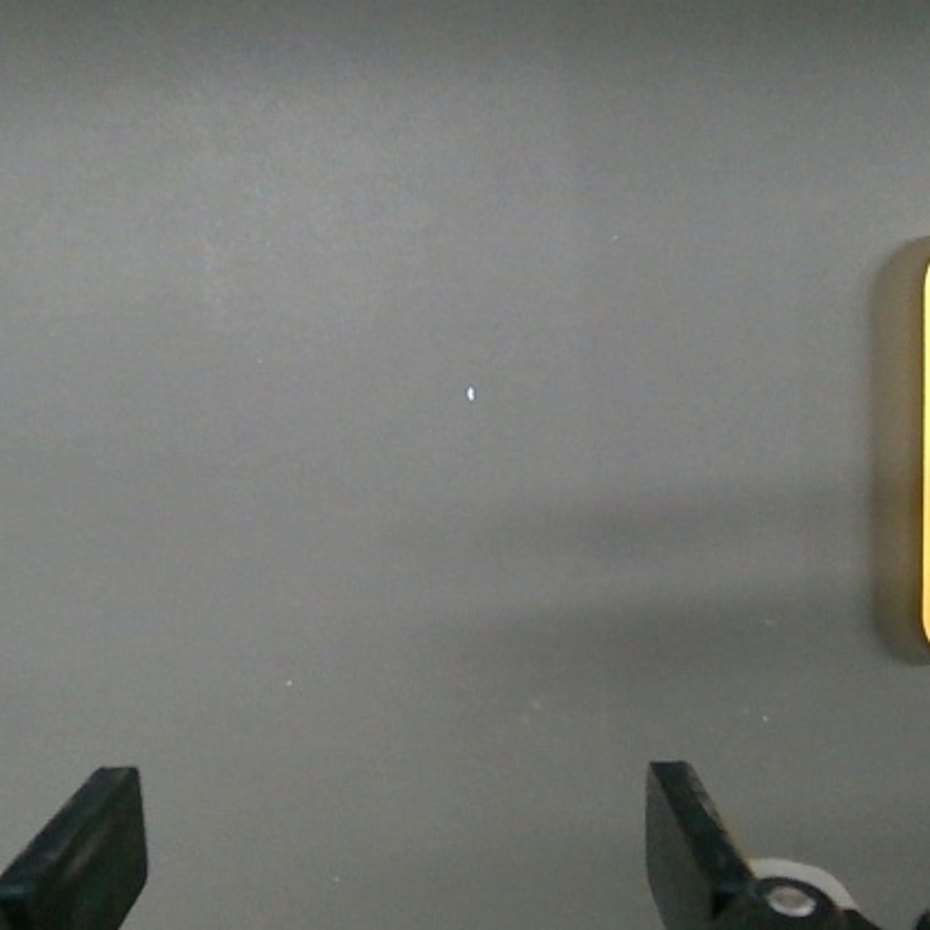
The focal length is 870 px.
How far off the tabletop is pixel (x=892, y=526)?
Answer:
~0 millimetres
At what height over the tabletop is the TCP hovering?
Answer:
~373 millimetres
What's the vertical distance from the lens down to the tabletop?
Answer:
~522 millimetres
